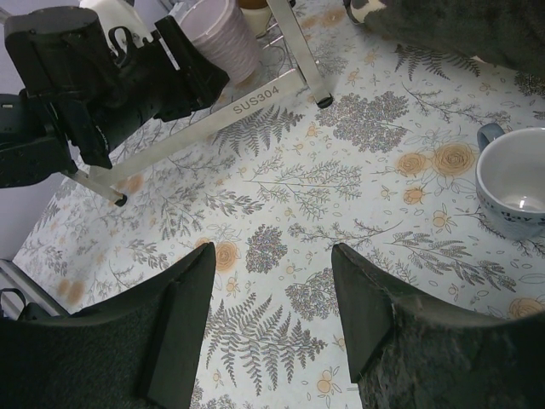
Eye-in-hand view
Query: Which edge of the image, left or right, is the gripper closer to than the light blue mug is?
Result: Left
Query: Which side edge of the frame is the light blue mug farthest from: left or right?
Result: Left
